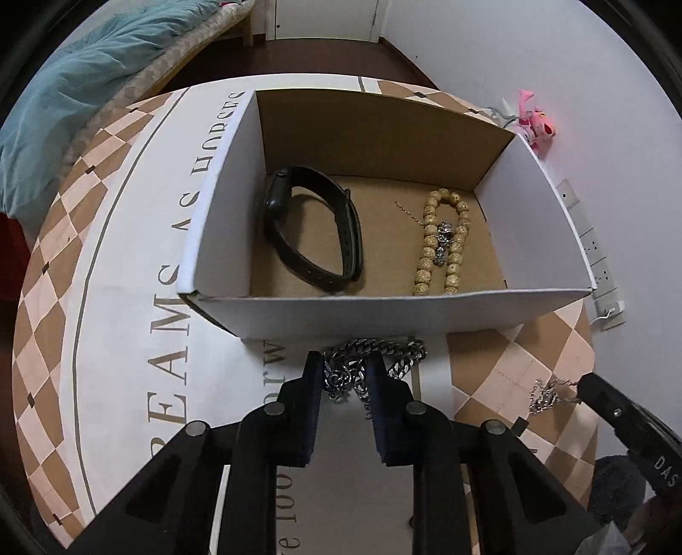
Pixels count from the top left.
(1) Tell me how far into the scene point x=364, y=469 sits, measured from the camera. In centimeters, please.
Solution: 11.2 centimeters, roughly.
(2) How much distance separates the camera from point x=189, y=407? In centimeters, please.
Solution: Close to 11.1 centimeters.
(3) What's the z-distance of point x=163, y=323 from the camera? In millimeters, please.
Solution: 125 millimeters or so.
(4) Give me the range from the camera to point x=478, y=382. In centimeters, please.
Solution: Somewhere near 13.6 centimeters.
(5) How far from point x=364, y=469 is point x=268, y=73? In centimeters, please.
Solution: Around 164.5 centimeters.
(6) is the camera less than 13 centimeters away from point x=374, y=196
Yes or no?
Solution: No
